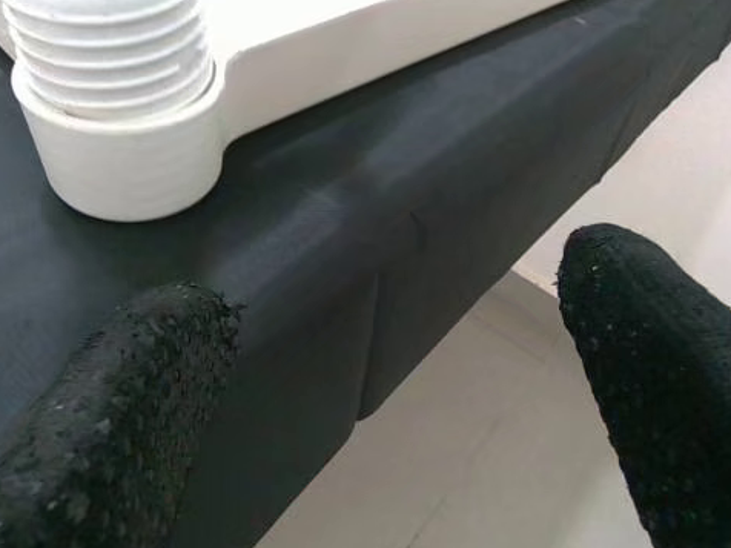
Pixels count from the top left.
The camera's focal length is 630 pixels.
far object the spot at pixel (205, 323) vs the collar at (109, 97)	The collar at (109, 97)
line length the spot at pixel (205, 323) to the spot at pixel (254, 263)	4 inches
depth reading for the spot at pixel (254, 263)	7 inches
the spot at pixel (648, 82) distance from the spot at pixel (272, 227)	12 inches
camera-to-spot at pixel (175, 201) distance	7 inches
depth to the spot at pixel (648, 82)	16 inches
